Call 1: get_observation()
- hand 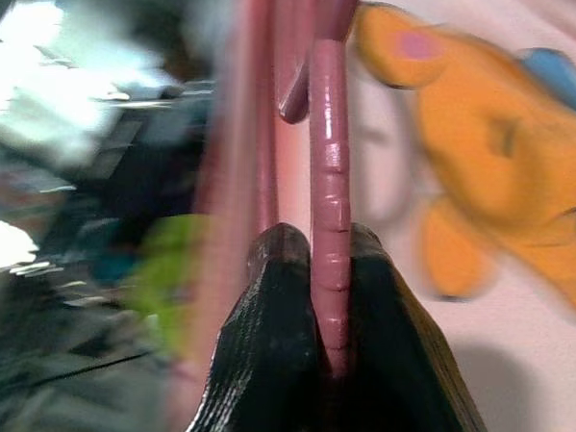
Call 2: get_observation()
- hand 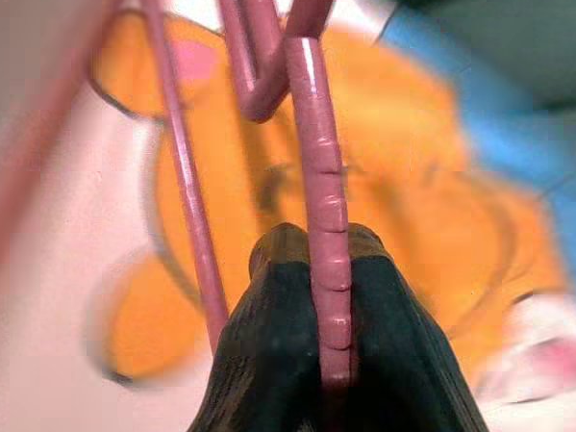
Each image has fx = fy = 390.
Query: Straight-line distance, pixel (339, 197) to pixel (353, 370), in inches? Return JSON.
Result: {"value_in": 1.1}
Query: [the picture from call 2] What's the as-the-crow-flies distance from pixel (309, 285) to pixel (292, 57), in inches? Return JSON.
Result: {"value_in": 1.6}
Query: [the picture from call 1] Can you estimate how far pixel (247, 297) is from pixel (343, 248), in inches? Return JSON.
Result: {"value_in": 0.7}
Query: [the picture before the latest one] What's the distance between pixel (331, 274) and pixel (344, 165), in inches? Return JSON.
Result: {"value_in": 0.7}
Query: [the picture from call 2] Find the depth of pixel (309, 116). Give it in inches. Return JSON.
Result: {"value_in": 2.7}
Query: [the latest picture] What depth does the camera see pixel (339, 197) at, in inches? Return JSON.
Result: {"value_in": 2.7}
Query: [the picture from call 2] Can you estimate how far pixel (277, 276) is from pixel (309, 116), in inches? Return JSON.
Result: {"value_in": 1.1}
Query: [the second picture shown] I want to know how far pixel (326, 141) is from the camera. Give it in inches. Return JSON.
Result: {"value_in": 2.6}
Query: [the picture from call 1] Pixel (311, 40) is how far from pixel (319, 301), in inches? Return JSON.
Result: {"value_in": 1.9}
